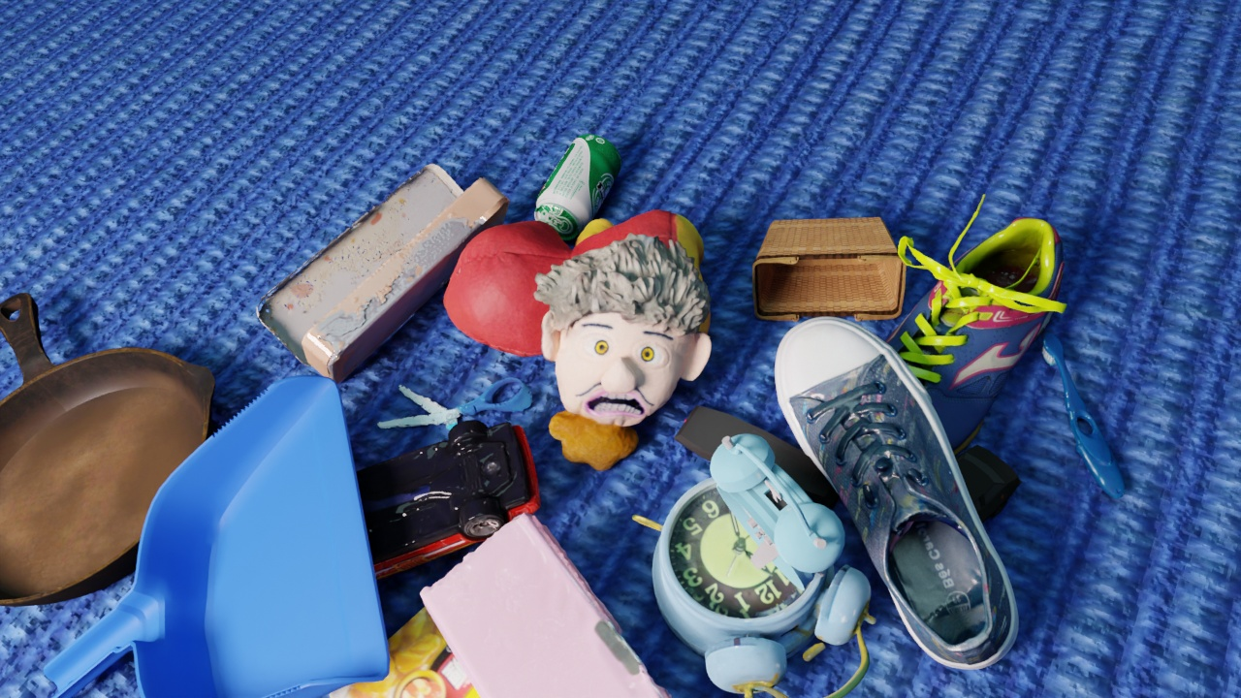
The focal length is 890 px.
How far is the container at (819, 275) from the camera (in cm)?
70.3
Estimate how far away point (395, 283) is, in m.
0.714
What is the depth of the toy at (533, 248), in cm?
71.7
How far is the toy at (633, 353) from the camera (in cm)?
63.0
